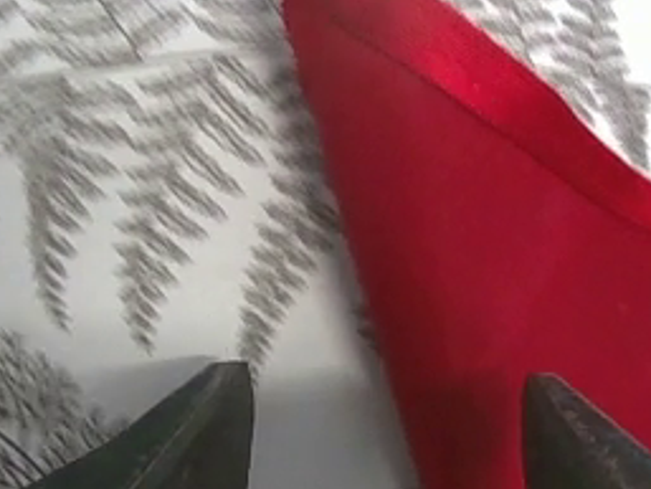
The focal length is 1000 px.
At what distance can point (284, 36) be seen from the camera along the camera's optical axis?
0.160 metres

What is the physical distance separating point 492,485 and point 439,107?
0.211ft

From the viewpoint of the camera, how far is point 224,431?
0.132 metres

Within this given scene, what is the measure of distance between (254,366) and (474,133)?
5.3 centimetres

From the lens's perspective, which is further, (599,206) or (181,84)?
(599,206)

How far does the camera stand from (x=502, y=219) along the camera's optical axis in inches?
6.64

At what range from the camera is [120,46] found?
0.150 m

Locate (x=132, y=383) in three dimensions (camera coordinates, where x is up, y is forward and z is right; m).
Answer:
(-0.021, 0.148, -0.028)

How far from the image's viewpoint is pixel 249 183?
156 millimetres

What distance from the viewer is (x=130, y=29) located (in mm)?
151

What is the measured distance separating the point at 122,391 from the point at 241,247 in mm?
28

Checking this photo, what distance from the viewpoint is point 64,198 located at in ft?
0.479

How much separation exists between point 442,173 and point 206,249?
4.1cm

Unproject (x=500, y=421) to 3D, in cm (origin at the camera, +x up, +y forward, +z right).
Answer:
(-3.0, 16.8, 3.0)

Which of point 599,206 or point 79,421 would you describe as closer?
point 79,421

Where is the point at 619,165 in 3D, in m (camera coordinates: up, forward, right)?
(0.014, 0.179, 0.054)

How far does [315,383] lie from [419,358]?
0.018 m

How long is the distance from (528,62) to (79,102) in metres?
0.078

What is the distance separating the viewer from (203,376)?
14.1 centimetres

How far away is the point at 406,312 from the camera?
16.2cm
